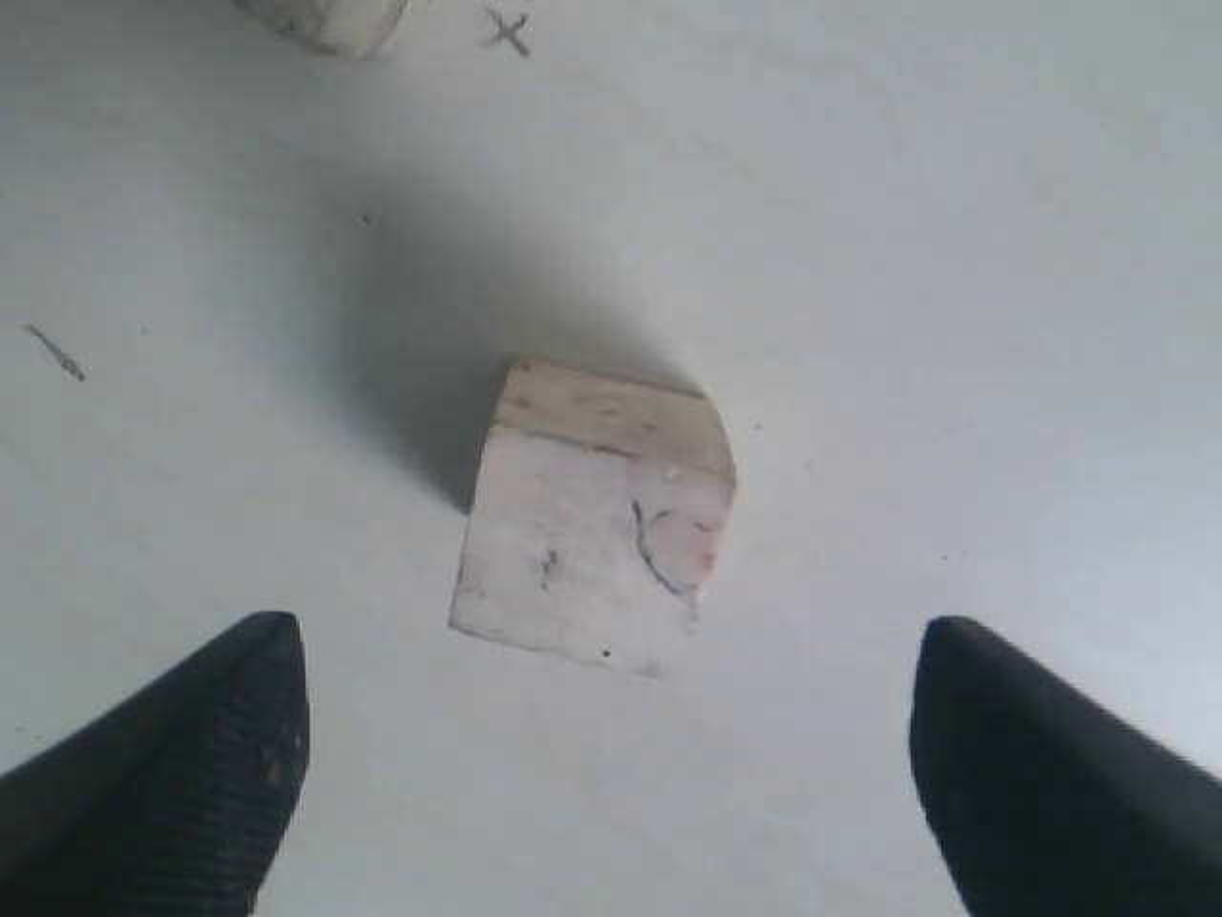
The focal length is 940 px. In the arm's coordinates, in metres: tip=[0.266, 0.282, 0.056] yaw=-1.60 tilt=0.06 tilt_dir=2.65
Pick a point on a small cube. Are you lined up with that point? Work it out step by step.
Small cube: at (604, 488)
Going straight down, the gripper lands at: (609, 534)
Gap right in the image ≈ -0.001 m
Gap up in the image ≈ 0.008 m
Image right, in the arm's axes = (cos(yaw), sin(yaw)) = (cos(-1.60), sin(-1.60)) = (-0.029, -1.000)
Image up, in the arm's axes = (-sin(yaw), cos(yaw)) = (1.000, -0.029)
Move = gap right × image right + gap up × image up = -0.001 × (-0.029, -1.000) + 0.008 × (1.000, -0.029) = (0.008, 0.001) m
Target = tip + move = (0.266, 0.282) + (0.008, 0.001) = (0.274, 0.283) m
Length of the move = √(0.008² + 0.001²) = 0.008 m
Lined up (within 0.02 m)? 0.008 < 0.02, so yes
